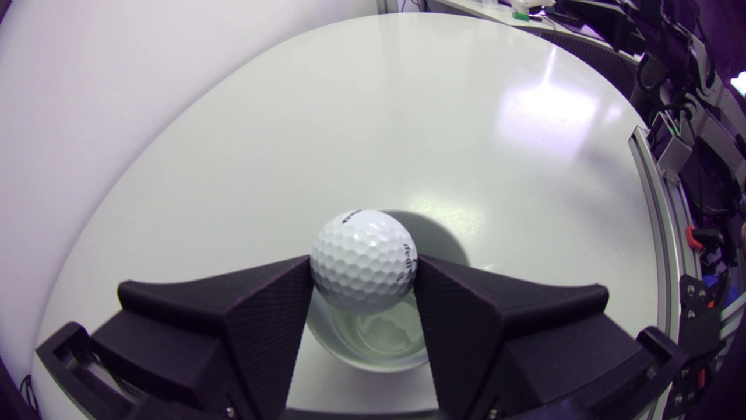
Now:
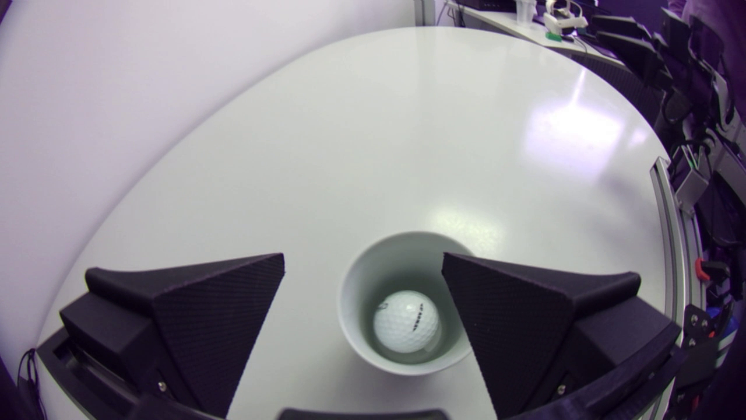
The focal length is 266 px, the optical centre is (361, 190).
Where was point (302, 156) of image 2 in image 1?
[265, 152]
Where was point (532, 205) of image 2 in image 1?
[507, 183]
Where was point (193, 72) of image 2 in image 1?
[156, 77]
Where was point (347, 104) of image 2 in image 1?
[309, 96]
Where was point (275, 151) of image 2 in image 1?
[238, 149]
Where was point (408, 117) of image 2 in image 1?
[372, 103]
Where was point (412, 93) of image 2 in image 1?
[376, 79]
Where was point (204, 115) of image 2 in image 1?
[170, 120]
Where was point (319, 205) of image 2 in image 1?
[283, 199]
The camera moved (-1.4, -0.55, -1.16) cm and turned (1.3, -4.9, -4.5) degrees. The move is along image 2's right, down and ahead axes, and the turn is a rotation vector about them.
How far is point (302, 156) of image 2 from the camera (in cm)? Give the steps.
Same point in image 1: (265, 152)
Lens distortion: small
Corrected for the turn = (265, 152) rotated by (-1.3, 4.9, 4.5) degrees = (293, 153)
Parallax in x = 293 - 302 = -9 px, too small to triangulate
Estimated depth: about 36.9 cm
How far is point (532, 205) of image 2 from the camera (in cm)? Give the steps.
Same point in image 1: (507, 183)
Lens distortion: too large to triangulate
Estimated depth: about 25.9 cm
